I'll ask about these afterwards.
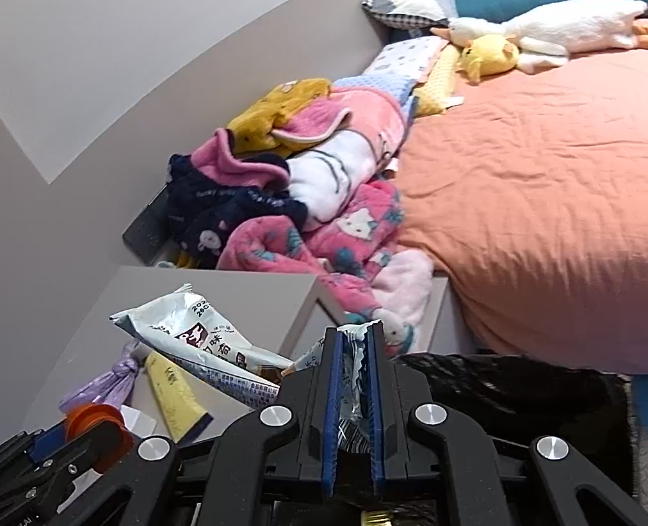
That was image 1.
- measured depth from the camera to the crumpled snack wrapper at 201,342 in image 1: 162 millimeters
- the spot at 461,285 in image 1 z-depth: 745 millimeters
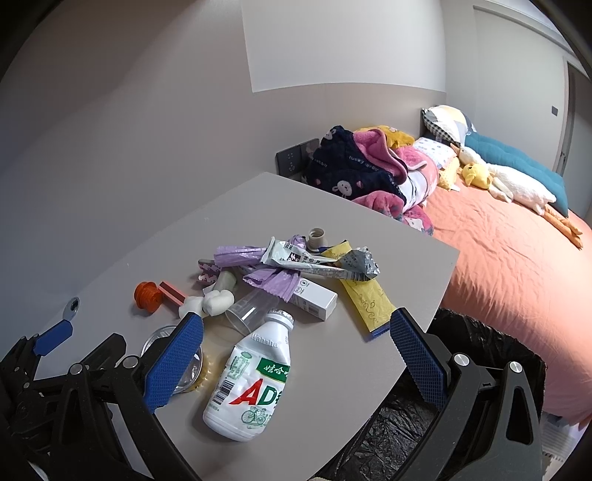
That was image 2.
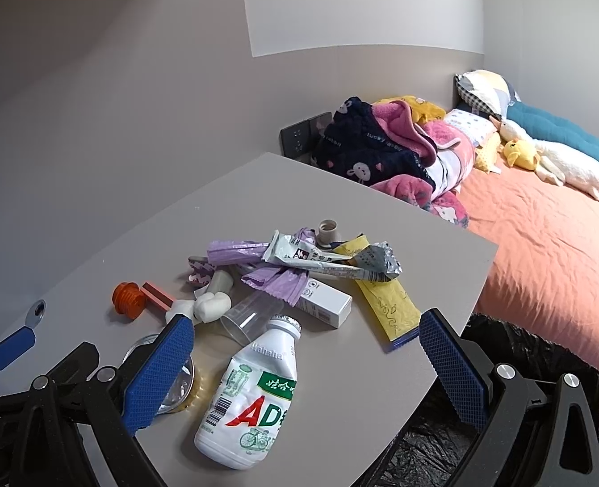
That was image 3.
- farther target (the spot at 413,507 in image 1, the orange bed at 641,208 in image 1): The orange bed at 641,208 in image 1
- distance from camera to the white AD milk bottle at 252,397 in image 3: 194 millimeters
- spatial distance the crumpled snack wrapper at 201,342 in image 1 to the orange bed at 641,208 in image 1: 771 millimeters
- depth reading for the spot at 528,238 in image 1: 666 millimeters
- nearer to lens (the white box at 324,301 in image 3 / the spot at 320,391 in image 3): The spot at 320,391 in image 3
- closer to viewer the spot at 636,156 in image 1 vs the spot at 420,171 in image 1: The spot at 636,156 in image 1
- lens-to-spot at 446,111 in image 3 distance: 1332 millimeters
